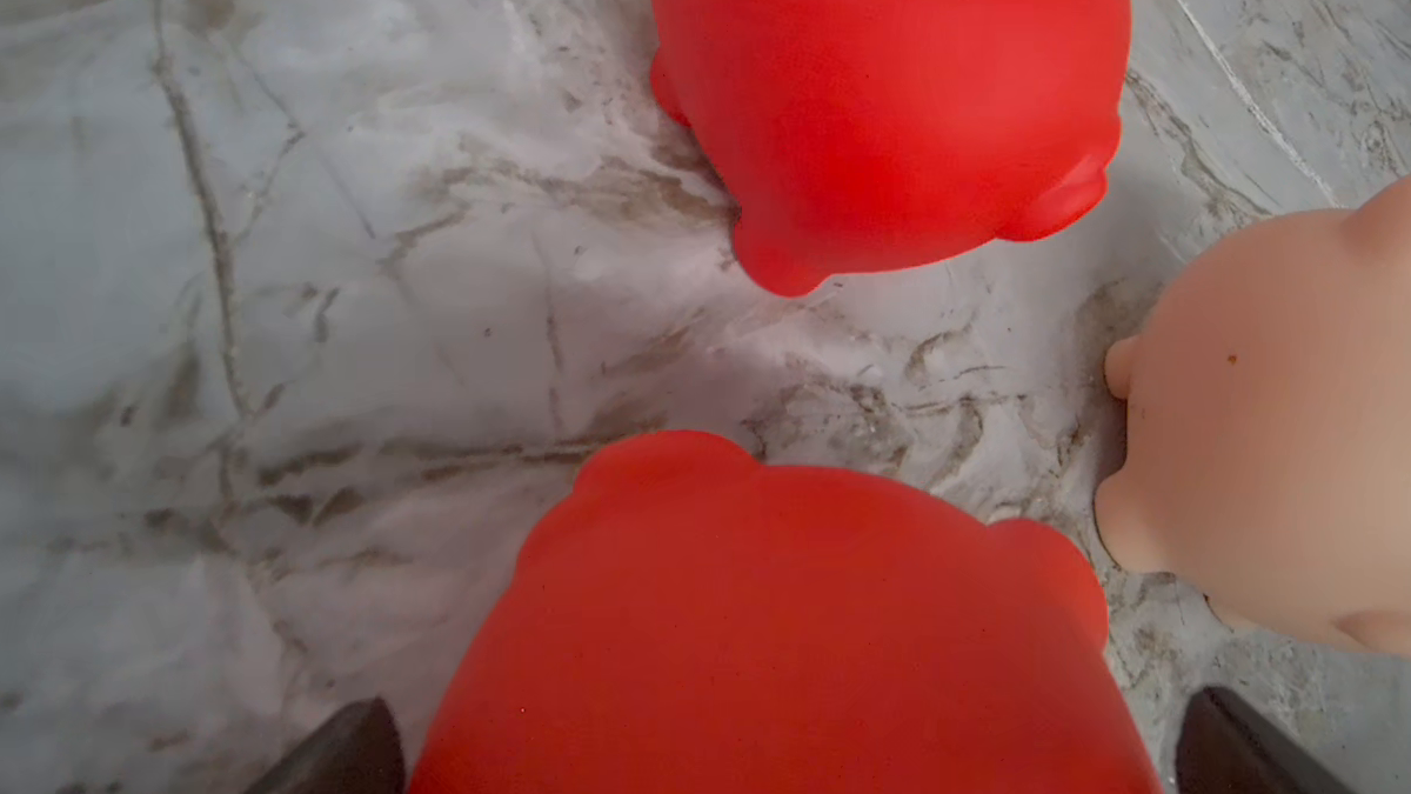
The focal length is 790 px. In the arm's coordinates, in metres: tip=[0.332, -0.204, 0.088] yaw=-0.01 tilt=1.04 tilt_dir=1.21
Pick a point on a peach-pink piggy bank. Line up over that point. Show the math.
Peach-pink piggy bank: pixel (1352, 387)
Spot straight below the gripper: (795, 735)
Offset right in the picture ≈ 0.148 m
Offset up in the picture ≈ 0.065 m
Picture right, in the arm's axes = (cos(yaw), sin(yaw)) = (cos(-0.01), sin(-0.01)) = (1.000, -0.010)
Picture up, in the arm's axes = (-sin(yaw), cos(yaw)) = (0.010, 1.000)
Move = offset right × picture right + offset up × picture up = 0.148 × (1.000, -0.010) + 0.065 × (0.010, 1.000) = (0.149, 0.064) m
New position = tip + move = (0.332, -0.204) + (0.149, 0.064) = (0.481, -0.140) m
Length of the move = √(0.149² + 0.064²) = 0.162 m
Lined up to begin with (within 0.02 m)? 0.162 ≥ 0.02, so no
